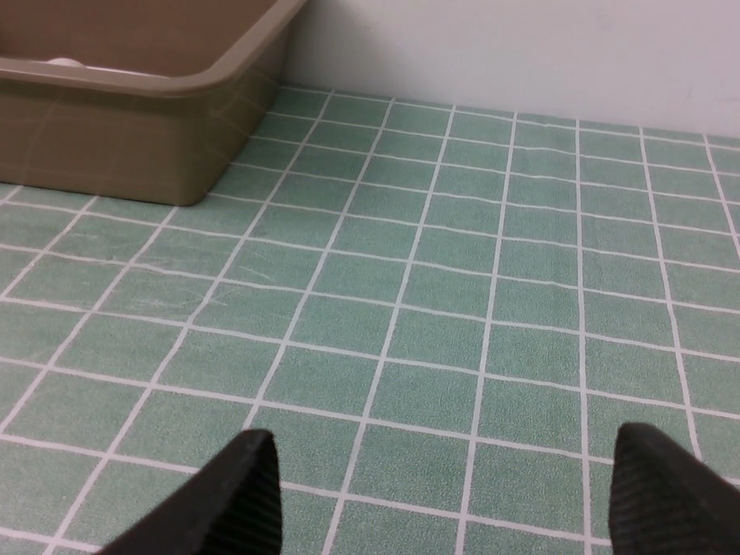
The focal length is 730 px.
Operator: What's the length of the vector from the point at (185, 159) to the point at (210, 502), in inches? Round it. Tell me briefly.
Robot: Best guess: 14 in.
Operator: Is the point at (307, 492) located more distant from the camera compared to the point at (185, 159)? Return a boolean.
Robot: false
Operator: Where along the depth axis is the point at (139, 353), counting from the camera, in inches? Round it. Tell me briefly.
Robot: 14 in, roughly.
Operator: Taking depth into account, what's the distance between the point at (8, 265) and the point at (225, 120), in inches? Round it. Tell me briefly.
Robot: approx 6 in
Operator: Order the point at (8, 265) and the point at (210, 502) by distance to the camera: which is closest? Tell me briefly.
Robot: Going with the point at (210, 502).
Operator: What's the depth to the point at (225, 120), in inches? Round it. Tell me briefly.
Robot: About 17 in.
